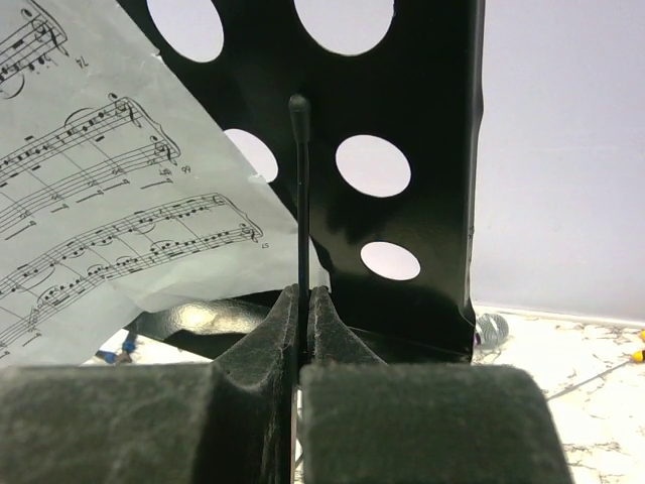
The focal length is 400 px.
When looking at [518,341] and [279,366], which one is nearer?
[279,366]

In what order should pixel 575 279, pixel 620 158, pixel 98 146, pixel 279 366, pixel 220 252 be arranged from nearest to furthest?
1. pixel 279 366
2. pixel 98 146
3. pixel 220 252
4. pixel 620 158
5. pixel 575 279

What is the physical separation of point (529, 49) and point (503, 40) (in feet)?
0.096

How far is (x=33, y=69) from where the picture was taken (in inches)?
4.40

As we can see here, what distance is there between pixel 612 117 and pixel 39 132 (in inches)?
20.55

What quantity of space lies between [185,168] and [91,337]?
131 millimetres

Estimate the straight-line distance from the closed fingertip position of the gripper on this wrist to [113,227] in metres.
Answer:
0.090

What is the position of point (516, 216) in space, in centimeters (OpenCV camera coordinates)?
(27.2, -4.1, 56.1)

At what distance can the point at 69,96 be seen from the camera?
0.117 metres

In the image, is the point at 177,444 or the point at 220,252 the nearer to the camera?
the point at 177,444

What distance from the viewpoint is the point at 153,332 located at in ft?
0.741

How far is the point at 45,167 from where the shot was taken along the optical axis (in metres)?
0.141

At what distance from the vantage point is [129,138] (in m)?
0.127

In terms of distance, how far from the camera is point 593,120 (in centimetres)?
44.0

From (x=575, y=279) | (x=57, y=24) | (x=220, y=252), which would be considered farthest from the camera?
(x=575, y=279)

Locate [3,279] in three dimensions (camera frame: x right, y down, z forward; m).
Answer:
(-0.145, 0.016, 0.176)

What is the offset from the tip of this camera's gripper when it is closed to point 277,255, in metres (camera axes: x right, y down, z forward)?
(-0.013, -0.015, 0.005)

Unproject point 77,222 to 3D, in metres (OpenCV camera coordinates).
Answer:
(-0.105, -0.010, 0.165)

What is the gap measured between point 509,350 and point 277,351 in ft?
2.068

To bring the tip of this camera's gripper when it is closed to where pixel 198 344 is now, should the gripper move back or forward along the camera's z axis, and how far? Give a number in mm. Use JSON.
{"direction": "forward", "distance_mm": 65}

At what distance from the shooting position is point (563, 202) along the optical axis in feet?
1.713

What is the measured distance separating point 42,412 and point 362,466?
2.6 cm

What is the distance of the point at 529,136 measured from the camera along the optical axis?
47.6 centimetres

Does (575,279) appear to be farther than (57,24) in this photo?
Yes

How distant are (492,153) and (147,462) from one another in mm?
547

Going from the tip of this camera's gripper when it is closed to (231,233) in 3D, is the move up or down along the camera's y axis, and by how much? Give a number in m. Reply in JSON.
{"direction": "up", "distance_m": 0.024}

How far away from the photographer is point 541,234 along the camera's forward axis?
568 millimetres
